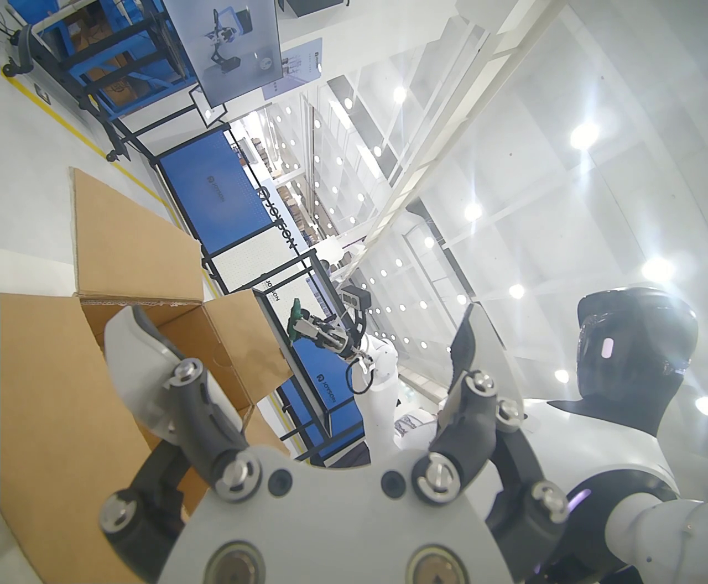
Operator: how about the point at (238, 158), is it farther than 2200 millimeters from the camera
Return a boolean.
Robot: True
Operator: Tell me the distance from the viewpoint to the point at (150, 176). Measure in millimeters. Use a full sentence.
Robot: The distance between the lens and the point at (150, 176) is 2923 millimeters.
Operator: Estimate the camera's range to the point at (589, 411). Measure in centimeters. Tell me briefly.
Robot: The point at (589, 411) sits 43.4 centimeters from the camera.
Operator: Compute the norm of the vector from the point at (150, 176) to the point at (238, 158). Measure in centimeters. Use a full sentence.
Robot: Between the point at (150, 176) and the point at (238, 158), the distance is 102.6 centimeters.
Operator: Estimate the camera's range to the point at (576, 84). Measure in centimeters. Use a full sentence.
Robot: Seen from the camera, the point at (576, 84) lies at a depth of 347.0 centimeters.
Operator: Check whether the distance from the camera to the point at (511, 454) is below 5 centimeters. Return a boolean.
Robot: False
